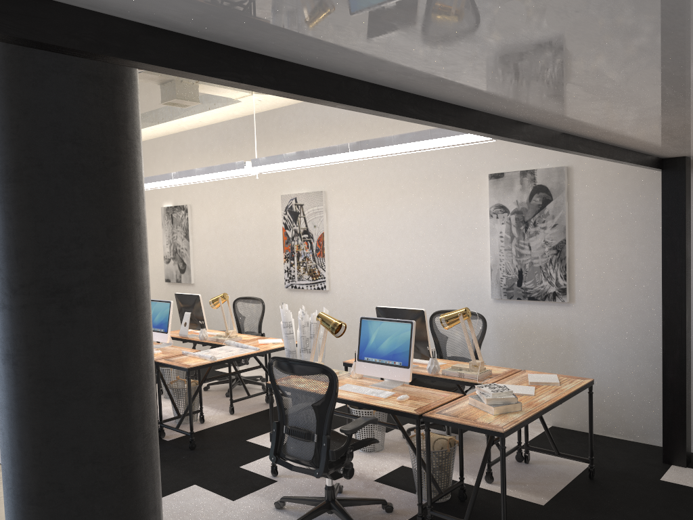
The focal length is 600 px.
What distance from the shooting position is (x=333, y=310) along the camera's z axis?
283 inches

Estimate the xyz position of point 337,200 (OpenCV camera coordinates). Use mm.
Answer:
(-107, -809, 7023)

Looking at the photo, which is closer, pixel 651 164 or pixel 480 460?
pixel 651 164

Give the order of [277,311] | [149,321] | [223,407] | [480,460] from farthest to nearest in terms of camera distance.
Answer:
[277,311]
[223,407]
[480,460]
[149,321]

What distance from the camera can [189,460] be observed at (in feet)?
16.2

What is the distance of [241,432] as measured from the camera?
5.58 meters

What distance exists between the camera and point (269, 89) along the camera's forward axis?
156 centimetres

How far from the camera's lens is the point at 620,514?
3.75 metres

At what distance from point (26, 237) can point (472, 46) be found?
1464mm

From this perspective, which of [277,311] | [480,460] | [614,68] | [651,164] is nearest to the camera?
[614,68]

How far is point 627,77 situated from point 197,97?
12.6 feet

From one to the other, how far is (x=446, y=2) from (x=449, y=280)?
196 inches

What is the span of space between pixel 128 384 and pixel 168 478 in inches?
112

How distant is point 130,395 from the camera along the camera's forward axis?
6.79 ft

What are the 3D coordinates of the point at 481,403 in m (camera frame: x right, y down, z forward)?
(0.82, 0.81, 3.63)

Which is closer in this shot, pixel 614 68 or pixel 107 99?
pixel 614 68

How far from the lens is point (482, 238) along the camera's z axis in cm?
581

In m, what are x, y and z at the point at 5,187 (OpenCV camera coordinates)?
(-1.08, -0.26, 1.90)

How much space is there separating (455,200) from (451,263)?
0.63 meters

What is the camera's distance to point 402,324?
4.14 m

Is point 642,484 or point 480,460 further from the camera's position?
point 480,460

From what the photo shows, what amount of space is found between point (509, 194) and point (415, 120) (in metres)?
3.70

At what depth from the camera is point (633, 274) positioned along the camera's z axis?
4.92 m
